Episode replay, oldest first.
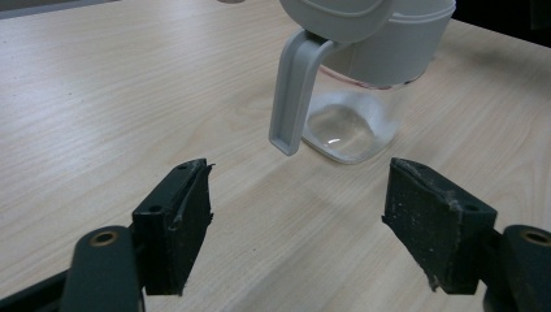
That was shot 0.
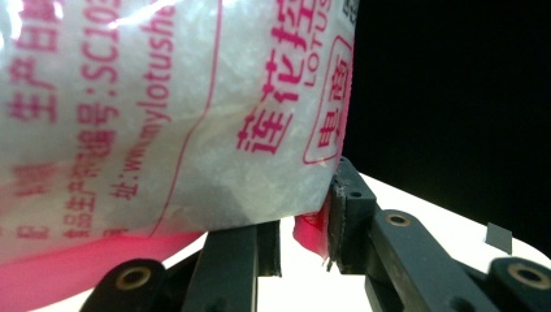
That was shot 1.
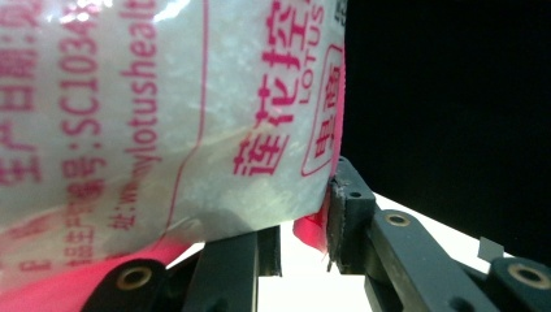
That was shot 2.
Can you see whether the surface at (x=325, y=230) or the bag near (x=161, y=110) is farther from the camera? The surface at (x=325, y=230)
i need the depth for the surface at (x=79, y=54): Approximately 4.0 cm
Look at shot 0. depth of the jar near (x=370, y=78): Approximately 15.2 cm
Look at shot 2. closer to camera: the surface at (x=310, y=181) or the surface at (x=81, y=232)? The surface at (x=81, y=232)
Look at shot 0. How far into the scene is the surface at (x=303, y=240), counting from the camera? Approximately 15.5 cm
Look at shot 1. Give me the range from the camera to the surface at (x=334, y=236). Approximately 8.2 cm
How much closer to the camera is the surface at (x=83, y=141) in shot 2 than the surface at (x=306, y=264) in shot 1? 15.6 cm
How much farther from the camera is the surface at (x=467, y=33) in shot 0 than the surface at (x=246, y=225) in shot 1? 38.2 cm
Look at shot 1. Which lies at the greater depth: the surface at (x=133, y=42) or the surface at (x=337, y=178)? The surface at (x=337, y=178)
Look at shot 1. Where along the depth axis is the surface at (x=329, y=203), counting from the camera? Approximately 8.4 cm
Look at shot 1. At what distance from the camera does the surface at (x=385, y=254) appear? Approximately 6.6 cm
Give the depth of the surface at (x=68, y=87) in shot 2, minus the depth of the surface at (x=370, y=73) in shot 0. -11.0 cm
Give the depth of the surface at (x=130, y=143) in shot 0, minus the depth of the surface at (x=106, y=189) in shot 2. 15.1 cm
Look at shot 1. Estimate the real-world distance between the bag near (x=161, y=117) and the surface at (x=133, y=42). Approximately 1.3 cm
